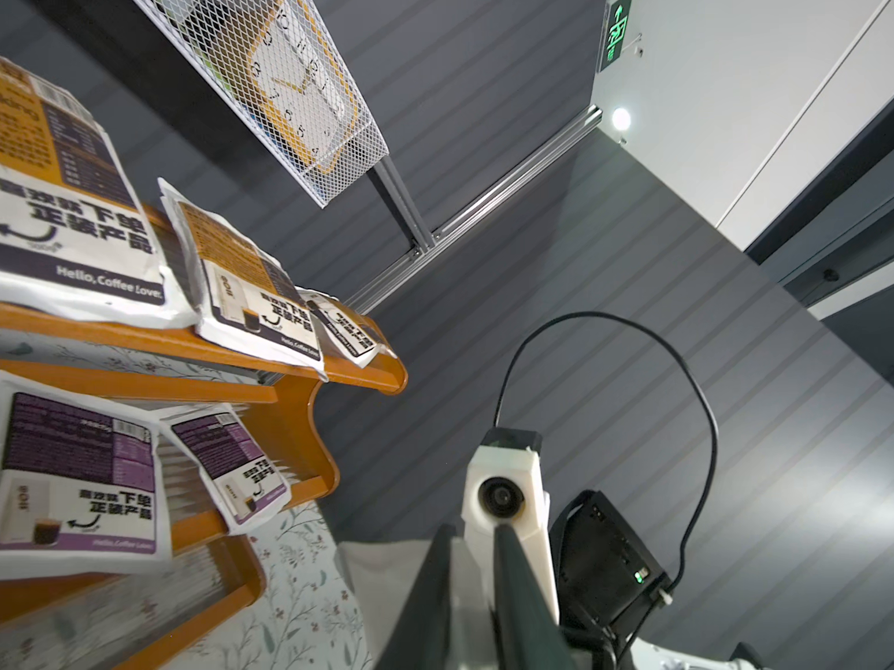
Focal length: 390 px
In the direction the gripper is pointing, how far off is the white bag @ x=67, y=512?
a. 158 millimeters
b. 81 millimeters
b
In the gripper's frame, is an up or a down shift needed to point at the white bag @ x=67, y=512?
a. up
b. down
b
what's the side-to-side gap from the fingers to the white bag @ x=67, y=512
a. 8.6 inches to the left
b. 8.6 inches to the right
a
